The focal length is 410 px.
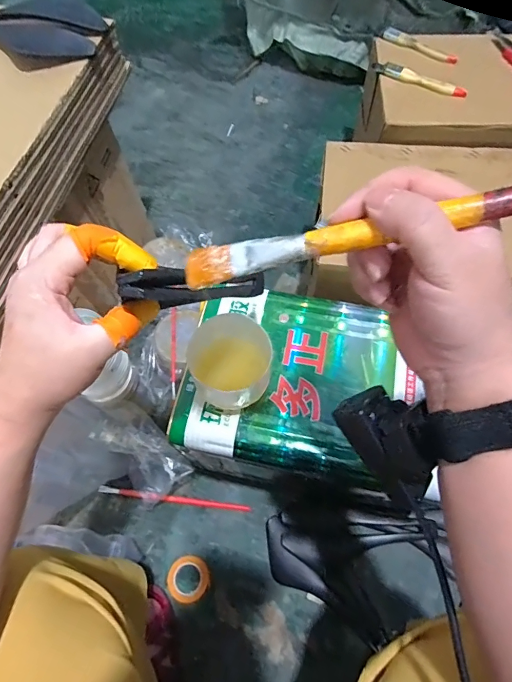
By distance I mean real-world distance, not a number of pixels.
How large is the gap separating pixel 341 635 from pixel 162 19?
1.603m

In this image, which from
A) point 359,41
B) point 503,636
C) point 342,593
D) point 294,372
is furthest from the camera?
point 359,41

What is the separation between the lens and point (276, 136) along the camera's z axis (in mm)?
1011

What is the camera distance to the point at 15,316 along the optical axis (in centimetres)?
24.6

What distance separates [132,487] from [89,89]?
59.9cm

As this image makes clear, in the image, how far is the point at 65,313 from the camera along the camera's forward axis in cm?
24.5

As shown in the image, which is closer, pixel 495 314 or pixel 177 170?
pixel 495 314

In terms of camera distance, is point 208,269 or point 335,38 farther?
point 335,38

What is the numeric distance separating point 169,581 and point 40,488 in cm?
24.0

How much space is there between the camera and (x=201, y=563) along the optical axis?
0.625m

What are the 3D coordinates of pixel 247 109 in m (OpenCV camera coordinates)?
(-0.023, -0.597, 1.061)

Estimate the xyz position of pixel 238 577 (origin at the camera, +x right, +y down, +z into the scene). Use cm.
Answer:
(-2.7, 36.8, 63.7)

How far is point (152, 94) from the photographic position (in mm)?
1135

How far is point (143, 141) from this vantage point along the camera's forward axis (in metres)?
1.094

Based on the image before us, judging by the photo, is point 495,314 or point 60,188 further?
point 60,188

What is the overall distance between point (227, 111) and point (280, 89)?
6.08 inches

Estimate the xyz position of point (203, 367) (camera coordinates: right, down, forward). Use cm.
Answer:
(-6.4, 3.2, 50.2)

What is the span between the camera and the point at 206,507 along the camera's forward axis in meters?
0.676

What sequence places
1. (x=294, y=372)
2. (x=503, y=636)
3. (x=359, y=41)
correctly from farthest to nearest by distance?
(x=359, y=41) → (x=294, y=372) → (x=503, y=636)

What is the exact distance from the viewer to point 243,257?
0.750ft

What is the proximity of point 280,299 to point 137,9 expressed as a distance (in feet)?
4.223

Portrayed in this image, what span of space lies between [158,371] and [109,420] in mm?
118

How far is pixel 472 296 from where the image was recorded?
184 millimetres
